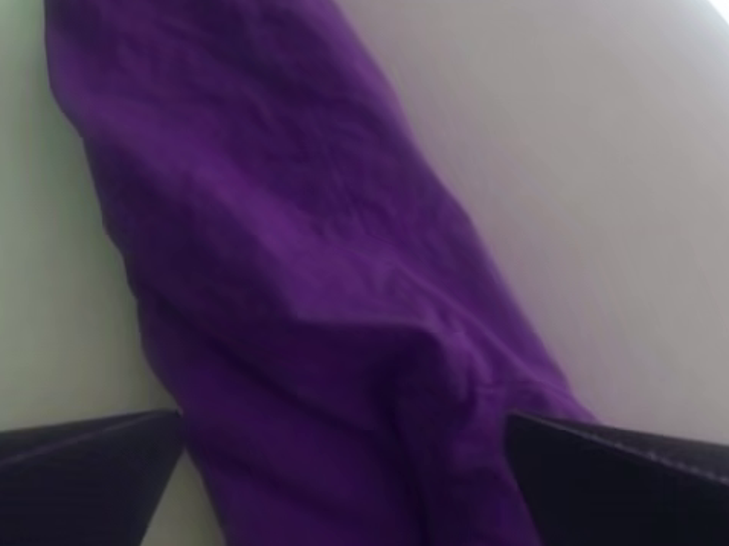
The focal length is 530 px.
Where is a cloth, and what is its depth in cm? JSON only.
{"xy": [348, 357], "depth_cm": 18.9}
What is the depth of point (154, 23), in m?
0.23
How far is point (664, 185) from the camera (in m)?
0.24
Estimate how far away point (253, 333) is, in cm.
19.3
